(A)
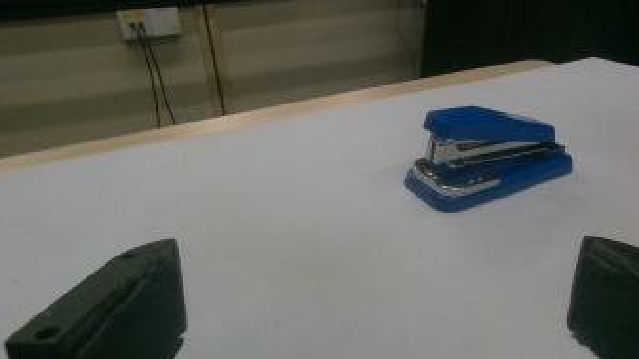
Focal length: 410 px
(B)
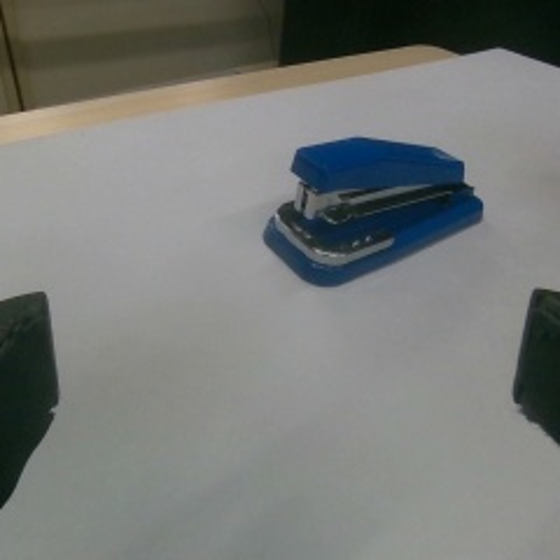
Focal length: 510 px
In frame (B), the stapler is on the right.
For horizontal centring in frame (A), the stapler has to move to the left.
